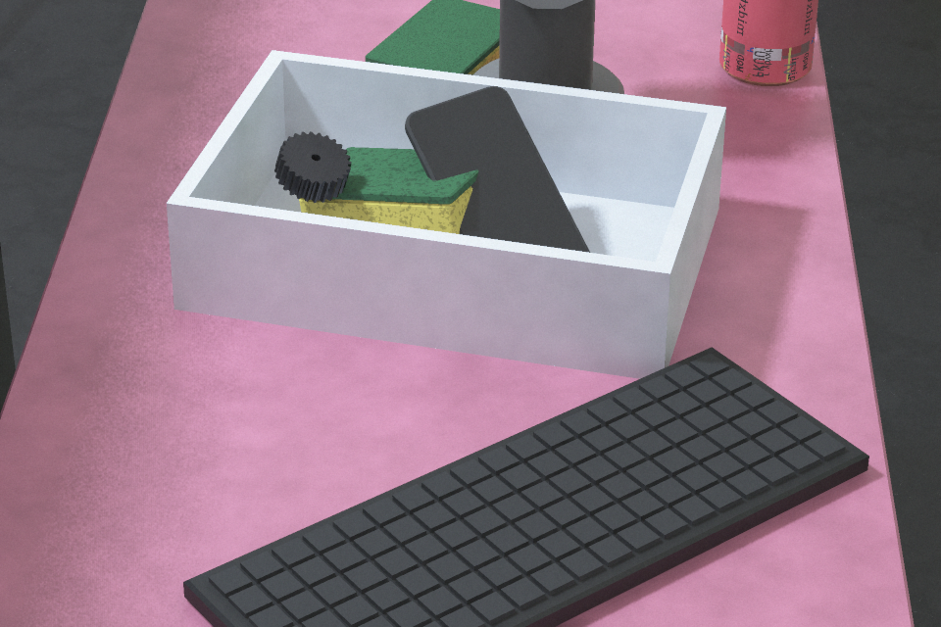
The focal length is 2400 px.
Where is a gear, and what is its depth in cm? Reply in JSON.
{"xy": [313, 167], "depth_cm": 145.5}
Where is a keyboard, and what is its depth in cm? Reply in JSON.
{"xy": [548, 512], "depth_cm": 126.4}
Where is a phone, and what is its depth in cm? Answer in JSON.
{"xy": [502, 166], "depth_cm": 147.3}
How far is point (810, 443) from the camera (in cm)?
131.6
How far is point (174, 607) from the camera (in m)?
1.23
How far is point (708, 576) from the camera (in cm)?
124.8
